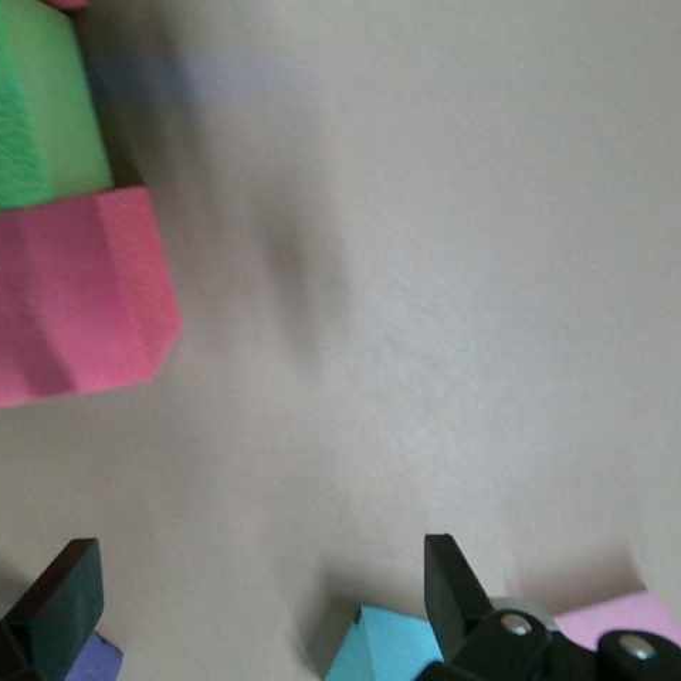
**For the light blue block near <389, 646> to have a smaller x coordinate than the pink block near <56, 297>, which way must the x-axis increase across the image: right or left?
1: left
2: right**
1

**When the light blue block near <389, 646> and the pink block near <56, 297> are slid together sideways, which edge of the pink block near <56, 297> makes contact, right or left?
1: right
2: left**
1

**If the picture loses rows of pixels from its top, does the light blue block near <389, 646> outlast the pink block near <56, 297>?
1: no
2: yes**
2

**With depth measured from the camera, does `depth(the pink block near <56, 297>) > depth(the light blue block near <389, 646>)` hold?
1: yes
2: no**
2

